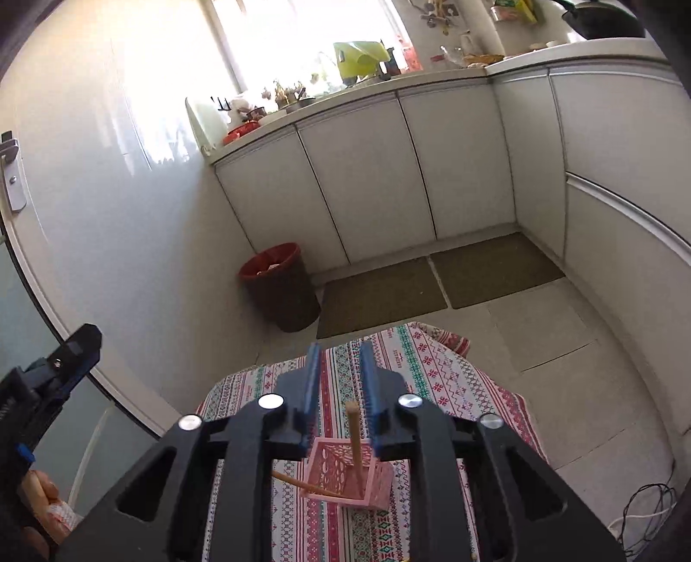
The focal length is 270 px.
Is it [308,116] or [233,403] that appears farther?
[308,116]

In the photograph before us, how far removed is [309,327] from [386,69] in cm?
141.4

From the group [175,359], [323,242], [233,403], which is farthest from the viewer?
[323,242]

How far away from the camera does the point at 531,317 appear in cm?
68.5

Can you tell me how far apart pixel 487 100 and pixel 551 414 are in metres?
1.079

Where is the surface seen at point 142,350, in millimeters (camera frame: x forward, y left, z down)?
(502, 484, 158)

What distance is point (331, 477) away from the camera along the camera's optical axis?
0.258 m

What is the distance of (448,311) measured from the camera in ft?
2.834

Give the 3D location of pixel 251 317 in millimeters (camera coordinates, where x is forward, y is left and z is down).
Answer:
(1046, 365, 132)

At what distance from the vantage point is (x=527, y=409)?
0.992ft

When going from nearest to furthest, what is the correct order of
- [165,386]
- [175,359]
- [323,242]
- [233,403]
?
[233,403] → [165,386] → [175,359] → [323,242]

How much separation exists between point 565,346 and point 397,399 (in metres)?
0.794

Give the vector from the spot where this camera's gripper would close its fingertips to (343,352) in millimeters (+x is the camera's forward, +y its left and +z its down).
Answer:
(372, -4, 91)

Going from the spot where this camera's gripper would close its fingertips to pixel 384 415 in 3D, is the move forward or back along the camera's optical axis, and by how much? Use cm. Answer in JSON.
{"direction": "back", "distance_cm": 5.7}

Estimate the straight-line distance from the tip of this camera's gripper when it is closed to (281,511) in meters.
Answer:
0.338

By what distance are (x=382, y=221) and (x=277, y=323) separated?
0.610 metres

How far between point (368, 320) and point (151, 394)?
752 mm

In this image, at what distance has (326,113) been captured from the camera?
843 millimetres

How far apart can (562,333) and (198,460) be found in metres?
0.885

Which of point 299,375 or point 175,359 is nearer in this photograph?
point 299,375

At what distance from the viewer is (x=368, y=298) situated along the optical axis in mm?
1090

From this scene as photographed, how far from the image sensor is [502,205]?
981mm

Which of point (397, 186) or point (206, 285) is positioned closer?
point (206, 285)

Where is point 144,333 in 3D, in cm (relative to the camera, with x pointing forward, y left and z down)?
(52.5, 48.9, 12.0)

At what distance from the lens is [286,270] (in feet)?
3.083

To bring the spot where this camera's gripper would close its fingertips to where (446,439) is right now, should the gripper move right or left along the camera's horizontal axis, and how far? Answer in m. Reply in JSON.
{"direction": "right", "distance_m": 0.028}

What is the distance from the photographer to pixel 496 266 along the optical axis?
3.101 feet
